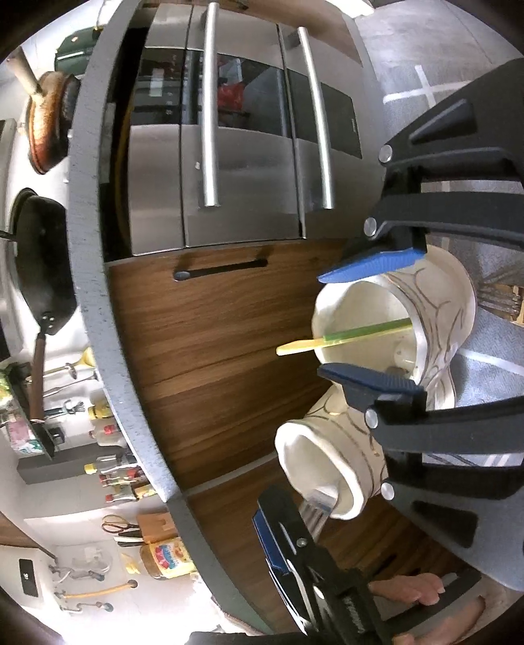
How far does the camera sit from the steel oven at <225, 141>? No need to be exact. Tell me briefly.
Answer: About 12 inches.
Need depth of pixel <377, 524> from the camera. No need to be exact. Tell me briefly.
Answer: I'd say 13 inches.
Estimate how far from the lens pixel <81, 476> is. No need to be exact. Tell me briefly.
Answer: Its depth is about 27 inches.
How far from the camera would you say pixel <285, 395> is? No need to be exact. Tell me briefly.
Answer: Approximately 20 inches.
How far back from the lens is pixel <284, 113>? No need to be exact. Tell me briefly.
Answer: Depth: 13 inches.
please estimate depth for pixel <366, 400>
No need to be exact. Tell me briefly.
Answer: 3 inches, roughly.
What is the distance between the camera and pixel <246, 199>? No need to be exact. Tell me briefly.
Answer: The depth is 14 inches.
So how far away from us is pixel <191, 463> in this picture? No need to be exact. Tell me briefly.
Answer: 17 inches.
